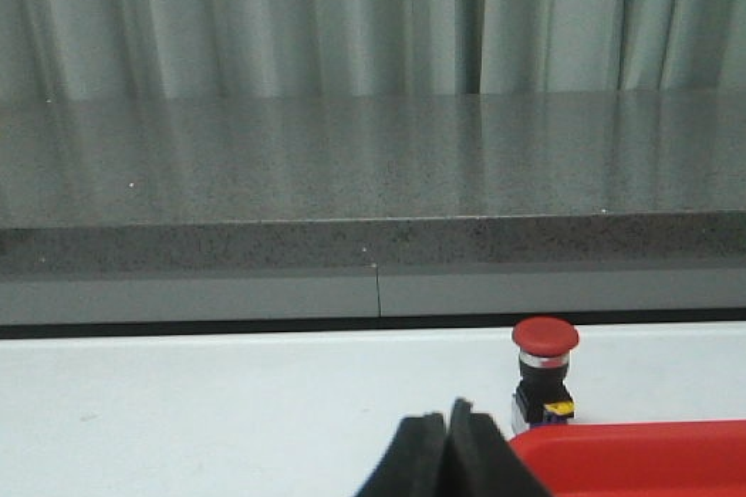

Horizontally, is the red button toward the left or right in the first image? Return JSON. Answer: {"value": "right"}
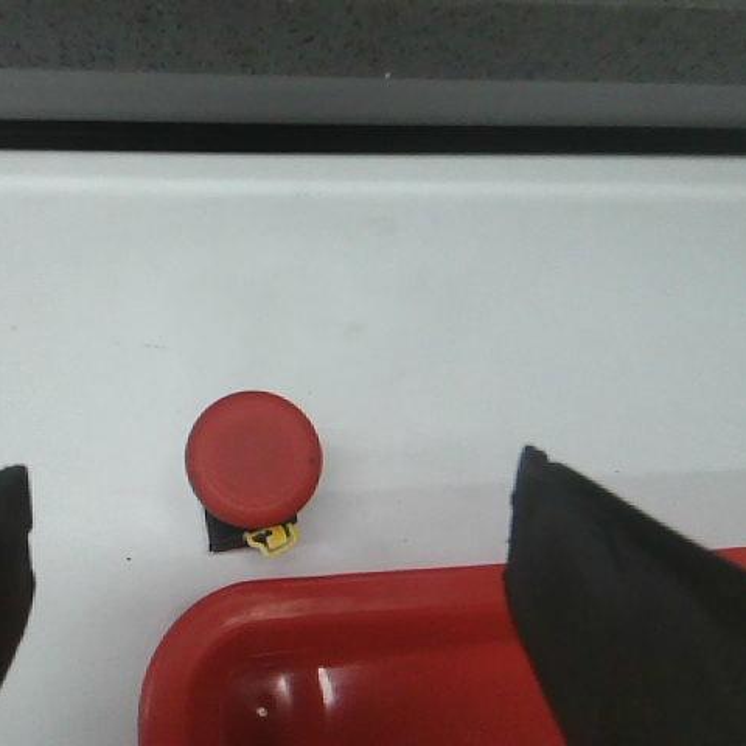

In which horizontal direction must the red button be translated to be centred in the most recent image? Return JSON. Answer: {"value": "right"}
